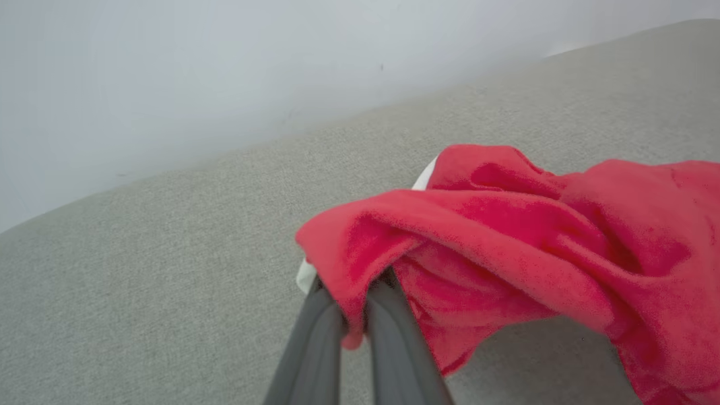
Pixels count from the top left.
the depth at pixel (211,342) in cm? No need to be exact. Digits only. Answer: 19
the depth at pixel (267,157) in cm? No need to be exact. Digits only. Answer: 30
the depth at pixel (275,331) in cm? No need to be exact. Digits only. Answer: 19
